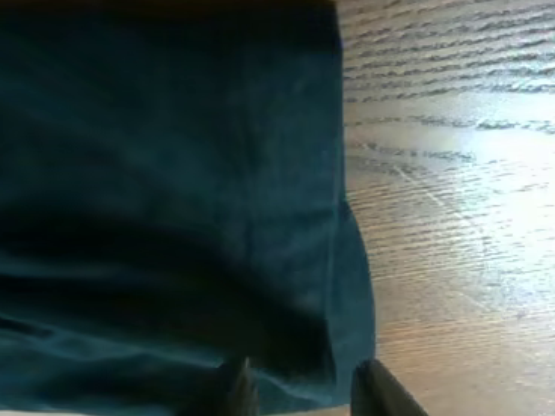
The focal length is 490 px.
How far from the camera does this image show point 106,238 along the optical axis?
0.500 feet

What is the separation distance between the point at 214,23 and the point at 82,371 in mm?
146

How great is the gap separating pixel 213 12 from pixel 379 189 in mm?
65

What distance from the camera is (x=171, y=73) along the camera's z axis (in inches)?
4.69

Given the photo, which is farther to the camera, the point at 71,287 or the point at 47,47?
the point at 71,287

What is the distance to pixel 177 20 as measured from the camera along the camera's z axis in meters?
0.114

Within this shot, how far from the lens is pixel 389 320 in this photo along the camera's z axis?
175 millimetres

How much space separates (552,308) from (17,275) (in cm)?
18.0

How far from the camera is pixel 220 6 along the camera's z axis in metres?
0.112

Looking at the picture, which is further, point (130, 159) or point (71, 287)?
point (71, 287)

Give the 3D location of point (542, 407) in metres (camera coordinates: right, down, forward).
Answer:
(0.115, 0.087, 0.206)

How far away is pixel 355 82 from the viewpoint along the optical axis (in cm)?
12.1

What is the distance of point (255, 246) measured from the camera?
15.0cm

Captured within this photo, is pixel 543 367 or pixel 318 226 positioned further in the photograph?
pixel 543 367

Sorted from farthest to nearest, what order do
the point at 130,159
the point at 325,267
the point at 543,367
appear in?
the point at 543,367 > the point at 325,267 > the point at 130,159

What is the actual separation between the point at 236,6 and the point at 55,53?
0.147ft

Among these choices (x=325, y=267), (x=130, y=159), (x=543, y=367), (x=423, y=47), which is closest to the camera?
(x=423, y=47)

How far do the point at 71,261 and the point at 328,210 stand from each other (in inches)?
3.20

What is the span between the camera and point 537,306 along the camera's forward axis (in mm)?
168

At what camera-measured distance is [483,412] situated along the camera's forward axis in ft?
0.690

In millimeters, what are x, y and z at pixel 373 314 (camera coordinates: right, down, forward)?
(34, 37, 171)

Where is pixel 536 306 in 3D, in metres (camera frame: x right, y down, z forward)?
(0.092, 0.035, 0.168)

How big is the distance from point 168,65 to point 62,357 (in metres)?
0.127
